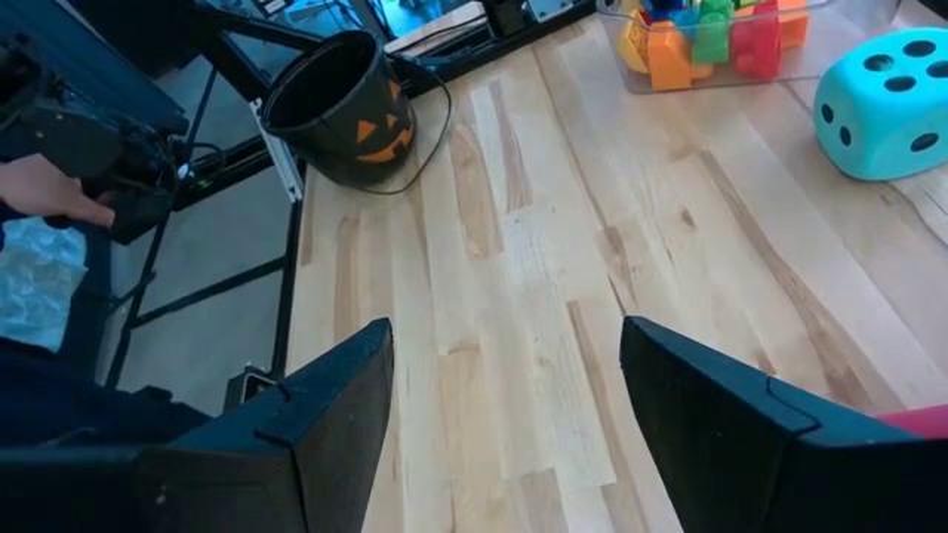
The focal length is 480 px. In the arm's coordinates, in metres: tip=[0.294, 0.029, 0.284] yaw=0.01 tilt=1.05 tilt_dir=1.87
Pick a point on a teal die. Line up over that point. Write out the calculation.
Teal die: at (880, 105)
Spot straight below the gripper: (680, 517)
Gap right in the image ~ 0.200 m
Gap up in the image ~ 0.238 m
Image right, in the arm's axes = (cos(yaw), sin(yaw)) = (cos(0.01), sin(0.01)) = (1.000, 0.010)
Image up, in the arm's axes = (-sin(yaw), cos(yaw)) = (-0.010, 1.000)
Move = gap right * image right + gap up * image up = 0.200 * (1.000, 0.010) + 0.238 * (-0.010, 1.000) = (0.198, 0.240) m
Target = tip + move = (0.294, 0.029) + (0.198, 0.240) = (0.492, 0.269) m
Distance to move = sqrt(0.198**2 + 0.240**2) = 0.311 m
Lined up already (within 0.02 m)? 0.311 >= 0.02, so no
